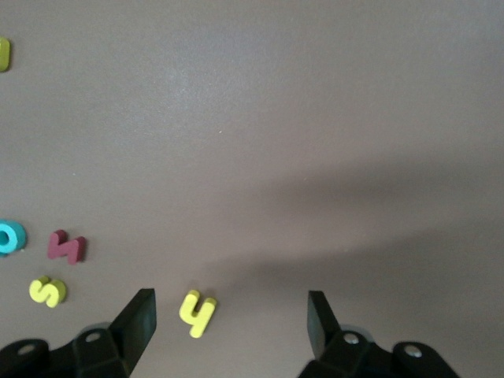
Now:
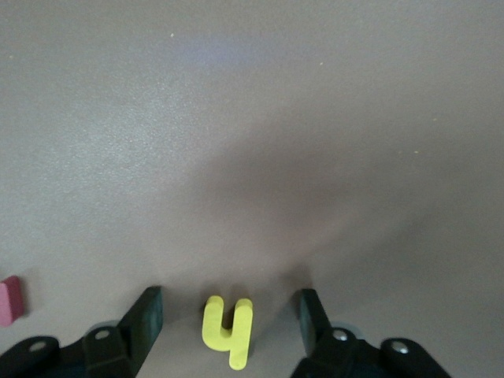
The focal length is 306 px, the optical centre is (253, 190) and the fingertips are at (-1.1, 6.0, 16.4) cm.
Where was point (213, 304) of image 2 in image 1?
[191, 295]
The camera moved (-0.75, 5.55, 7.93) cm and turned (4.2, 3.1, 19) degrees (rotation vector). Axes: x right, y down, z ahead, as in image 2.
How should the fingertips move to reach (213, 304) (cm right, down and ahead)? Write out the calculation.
In image 1: (191, 295)
Lens distortion: small
With the camera's turn undone = (191, 295) rotated by (-4.2, -3.1, -19) degrees = (215, 340)
Parallax in y = 340 - 304 = 36 px
Pixels from centre = 340 - 190 = 150 px
Depth = (focal length * move down - pixels from centre * move ahead) / parallax = (306 * 5.55 - 150 * 7.93) / 36 = (1698.3 - 1189.5) / 36 = 508.8 / 36 = 14.1 cm
Right of the camera = (x - centre x) * depth / focal length = (213 - 253) * 14.1 / 306 = -1.8 cm
Down from the camera = (y - centre y) * depth / focal length = (304 - 190) * 14.1 / 306 = 5.3 cm
From the fingertips = (right, down, depth) - fingertips = (-1.8, 5.3, 14.1) - (-1.1, 6.0, 16.4) = (-0.7, -0.7, -2.3) cm
Between the fingers? yes
